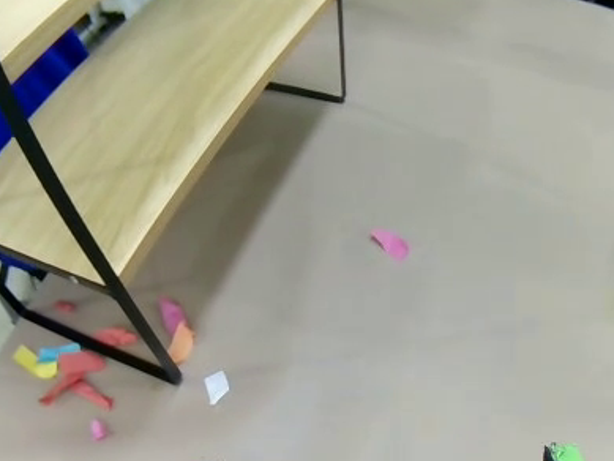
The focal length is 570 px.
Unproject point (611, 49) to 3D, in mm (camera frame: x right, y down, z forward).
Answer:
(464, -294, 777)

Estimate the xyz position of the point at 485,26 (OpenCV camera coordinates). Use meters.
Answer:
(0.266, -0.319, 0.814)

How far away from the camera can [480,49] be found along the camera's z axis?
2.535 feet

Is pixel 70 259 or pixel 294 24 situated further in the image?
pixel 294 24

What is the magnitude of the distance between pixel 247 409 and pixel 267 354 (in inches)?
2.18

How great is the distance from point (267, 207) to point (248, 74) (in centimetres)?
16.3

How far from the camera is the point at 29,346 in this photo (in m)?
0.535

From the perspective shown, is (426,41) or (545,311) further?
(426,41)

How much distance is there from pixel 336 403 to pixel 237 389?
8.9 cm

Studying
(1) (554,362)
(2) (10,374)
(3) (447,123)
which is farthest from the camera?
(3) (447,123)

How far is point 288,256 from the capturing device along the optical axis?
575 millimetres

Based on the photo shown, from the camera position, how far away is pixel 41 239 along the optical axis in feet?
1.332

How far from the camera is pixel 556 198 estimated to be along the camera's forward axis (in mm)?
594

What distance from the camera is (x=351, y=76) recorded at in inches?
29.42

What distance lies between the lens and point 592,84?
0.720m

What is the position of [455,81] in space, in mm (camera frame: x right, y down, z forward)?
(193, -201, 729)

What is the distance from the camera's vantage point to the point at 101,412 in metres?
0.487

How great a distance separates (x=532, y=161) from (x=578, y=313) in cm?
20.2

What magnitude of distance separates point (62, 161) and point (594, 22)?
0.819 meters

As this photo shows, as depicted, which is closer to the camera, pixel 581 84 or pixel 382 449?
pixel 382 449

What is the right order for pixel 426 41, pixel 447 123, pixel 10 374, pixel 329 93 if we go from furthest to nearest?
1. pixel 426 41
2. pixel 329 93
3. pixel 447 123
4. pixel 10 374

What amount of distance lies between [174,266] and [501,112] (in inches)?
17.08

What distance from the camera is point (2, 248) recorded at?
40.9cm
